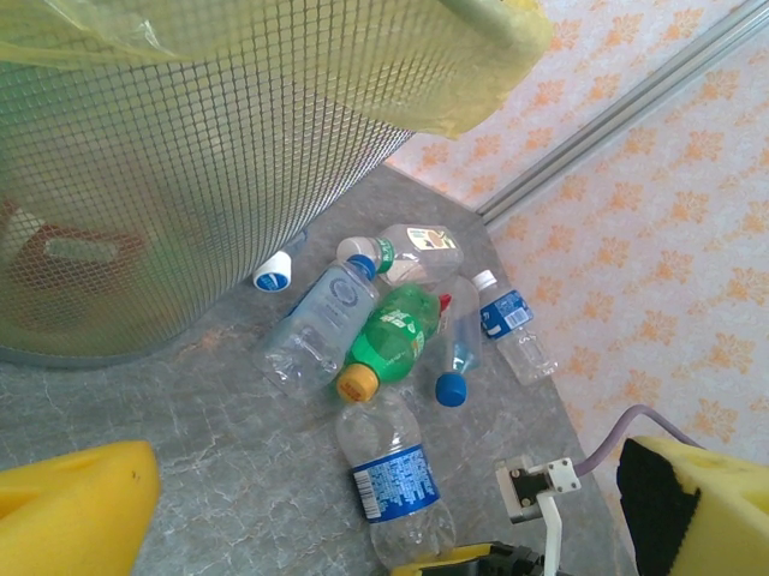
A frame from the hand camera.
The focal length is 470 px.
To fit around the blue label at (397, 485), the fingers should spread 5.6 cm.
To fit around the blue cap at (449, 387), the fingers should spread 3.1 cm.
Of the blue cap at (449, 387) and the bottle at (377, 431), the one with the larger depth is the blue cap.
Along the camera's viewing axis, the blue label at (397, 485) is 34.4 cm out.
